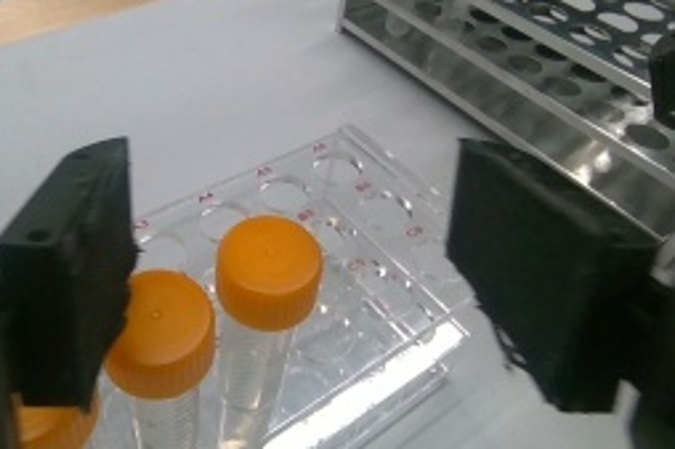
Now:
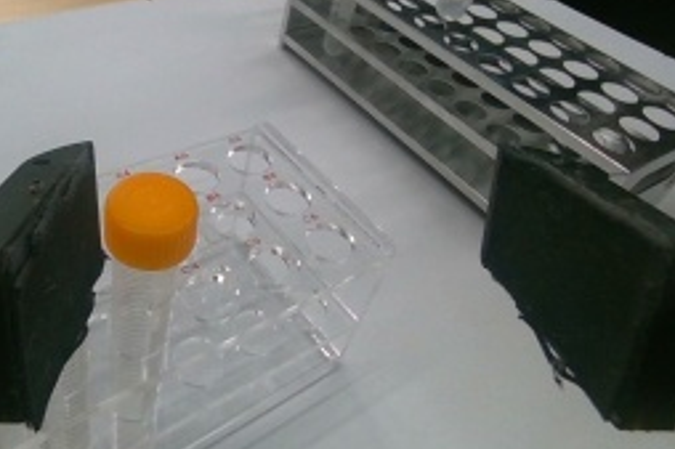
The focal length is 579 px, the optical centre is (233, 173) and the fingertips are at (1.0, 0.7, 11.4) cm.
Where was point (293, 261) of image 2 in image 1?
[401, 282]
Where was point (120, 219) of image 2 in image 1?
[237, 275]
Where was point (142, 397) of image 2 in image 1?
[252, 442]
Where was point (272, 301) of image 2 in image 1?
[381, 326]
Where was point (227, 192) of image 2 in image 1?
[319, 208]
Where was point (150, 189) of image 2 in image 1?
[267, 238]
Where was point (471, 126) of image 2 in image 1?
[564, 103]
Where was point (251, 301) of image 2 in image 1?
[361, 329]
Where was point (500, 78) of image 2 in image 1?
[595, 48]
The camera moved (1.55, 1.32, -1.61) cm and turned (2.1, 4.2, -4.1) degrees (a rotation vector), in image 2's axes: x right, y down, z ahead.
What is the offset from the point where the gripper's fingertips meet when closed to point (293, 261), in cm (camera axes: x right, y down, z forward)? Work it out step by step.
In image 1: (401, 282)
Lens distortion: small
With the camera's turn undone = (401, 282) rotated by (-2.1, -4.2, 4.1) degrees = (348, 312)
Parallax in x = 348 - 293 = 55 px
Pixels from centre = 348 - 233 = 115 px
Depth = (focal length × move right - pixels from centre × move ahead) / parallax = (579 × 1.55 - 115 × (-1.61)) / 55 = (897.45 - (-185.15)) / 55 = 1082.6 / 55 = 19.7 cm
Right of the camera = (x - centre x) × depth / focal length = (293 - 233) × 19.7 / 579 = 2.0 cm
Down from the camera = (y - centre y) × depth / focal length = (261 - 173) × 19.7 / 579 = 3.0 cm
Offset = (right, down, depth) - fingertips = (2.0, 3.0, 19.7) - (1.0, 0.7, 11.4) = (1.0, 2.3, 8.3) cm
Would the fingertips close on that exact spot? no
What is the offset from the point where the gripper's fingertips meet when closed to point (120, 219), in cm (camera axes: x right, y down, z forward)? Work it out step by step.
In image 1: (237, 275)
Lens distortion: small
With the camera's turn undone = (237, 275) rotated by (-2.1, -4.2, 4.1) degrees = (186, 296)
Parallax in y = 296 - 219 = 77 px
Pixels from centre = 296 - 173 = 123 px
Depth = (focal length × move down - pixels from centre × move ahead) / parallax = (579 × 1.32 - 123 × (-1.61)) / 77 = (764.28 - (-198.03)) / 77 = 962.31 / 77 = 12.5 cm
Right of the camera = (x - centre x) × depth / focal length = (120 - 233) × 12.5 / 579 = -2.4 cm
Down from the camera = (y - centre y) × depth / focal length = (219 - 173) × 12.5 / 579 = 1.0 cm
Offset = (right, down, depth) - fingertips = (-2.4, 1.0, 12.5) - (1.0, 0.7, 11.4) = (-3.4, 0.3, 1.1) cm
Would the fingertips close on that exact spot? maybe
